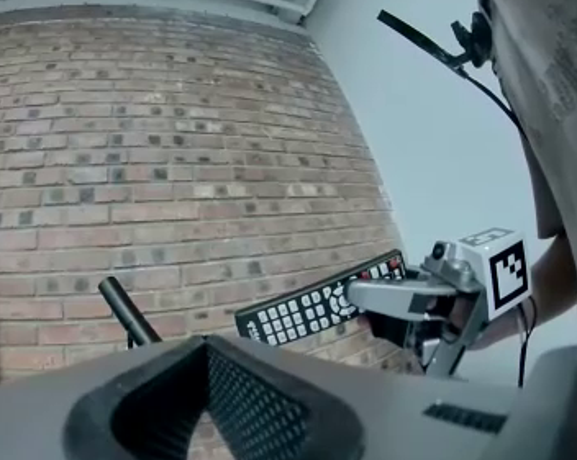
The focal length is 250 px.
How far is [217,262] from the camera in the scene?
0.616m

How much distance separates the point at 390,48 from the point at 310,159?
677mm

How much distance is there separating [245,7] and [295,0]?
28.9cm

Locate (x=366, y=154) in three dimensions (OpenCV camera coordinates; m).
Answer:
(0.354, -0.325, 1.112)

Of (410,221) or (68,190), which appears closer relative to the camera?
(68,190)

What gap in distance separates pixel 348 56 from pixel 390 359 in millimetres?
1348

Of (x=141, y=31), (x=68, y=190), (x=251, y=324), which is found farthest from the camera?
(x=141, y=31)

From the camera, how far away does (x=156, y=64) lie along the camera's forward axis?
690 mm

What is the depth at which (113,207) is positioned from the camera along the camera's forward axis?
0.504 metres

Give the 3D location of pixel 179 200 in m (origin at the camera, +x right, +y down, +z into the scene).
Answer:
(-0.283, -0.078, 0.604)

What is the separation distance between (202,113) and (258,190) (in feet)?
1.051

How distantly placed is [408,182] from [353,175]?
0.241 m

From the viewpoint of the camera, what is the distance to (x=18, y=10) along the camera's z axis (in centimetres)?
40.9

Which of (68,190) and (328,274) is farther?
(328,274)

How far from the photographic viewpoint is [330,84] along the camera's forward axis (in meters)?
1.180

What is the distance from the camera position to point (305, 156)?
0.902 meters

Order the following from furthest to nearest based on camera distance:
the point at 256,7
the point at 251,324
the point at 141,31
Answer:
the point at 256,7 → the point at 141,31 → the point at 251,324

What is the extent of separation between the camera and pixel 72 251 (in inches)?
16.71

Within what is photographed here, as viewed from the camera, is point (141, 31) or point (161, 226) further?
point (141, 31)

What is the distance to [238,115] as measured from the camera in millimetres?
803

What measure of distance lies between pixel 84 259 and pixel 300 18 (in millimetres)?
1791

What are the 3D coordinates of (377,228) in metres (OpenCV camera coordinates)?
(0.345, -0.004, 0.996)

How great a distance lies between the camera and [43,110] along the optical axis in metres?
0.437
